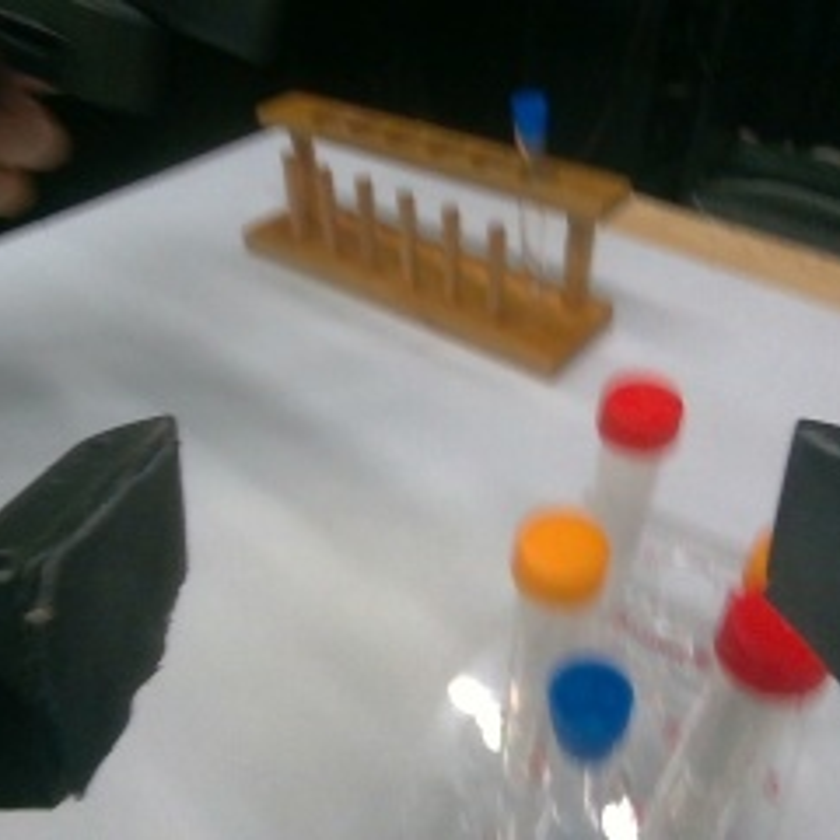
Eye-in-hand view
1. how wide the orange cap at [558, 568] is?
19 mm
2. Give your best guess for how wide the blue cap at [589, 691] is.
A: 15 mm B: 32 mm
A
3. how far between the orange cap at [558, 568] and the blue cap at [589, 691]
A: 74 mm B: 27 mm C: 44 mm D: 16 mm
B
